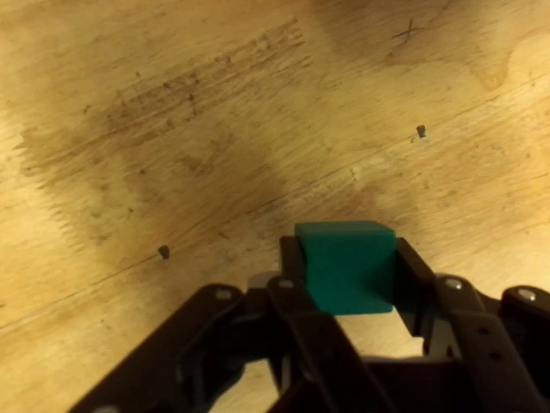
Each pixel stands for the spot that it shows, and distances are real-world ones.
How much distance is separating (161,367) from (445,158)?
179mm

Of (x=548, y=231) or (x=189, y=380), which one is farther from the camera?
(x=548, y=231)

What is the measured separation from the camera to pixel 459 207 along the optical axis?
224 mm

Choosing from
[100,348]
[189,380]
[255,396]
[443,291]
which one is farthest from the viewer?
[255,396]

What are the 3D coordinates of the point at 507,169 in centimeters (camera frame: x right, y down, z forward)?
(12.3, -2.0, 22.5)

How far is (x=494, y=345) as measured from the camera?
9.2 centimetres

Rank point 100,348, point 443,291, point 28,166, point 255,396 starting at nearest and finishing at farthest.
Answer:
point 443,291
point 28,166
point 100,348
point 255,396

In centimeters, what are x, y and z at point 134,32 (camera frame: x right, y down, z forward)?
(-6.0, -7.4, 17.9)

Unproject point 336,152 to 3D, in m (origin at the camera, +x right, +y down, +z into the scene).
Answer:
(0.030, -0.026, 0.206)

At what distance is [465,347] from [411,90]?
0.15 m

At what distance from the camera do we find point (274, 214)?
0.674 feet

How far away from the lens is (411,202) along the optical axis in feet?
0.71

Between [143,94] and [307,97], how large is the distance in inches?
2.92

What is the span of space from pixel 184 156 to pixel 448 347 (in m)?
0.14

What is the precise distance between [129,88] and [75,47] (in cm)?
2.6

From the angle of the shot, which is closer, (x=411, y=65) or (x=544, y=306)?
(x=544, y=306)

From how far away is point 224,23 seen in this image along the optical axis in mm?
185

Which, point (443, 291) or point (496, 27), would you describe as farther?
point (496, 27)

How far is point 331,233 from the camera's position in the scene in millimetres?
154

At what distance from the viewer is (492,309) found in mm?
123

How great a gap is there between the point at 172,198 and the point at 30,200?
6.1 cm

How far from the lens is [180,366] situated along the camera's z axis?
0.09 metres

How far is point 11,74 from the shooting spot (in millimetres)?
173
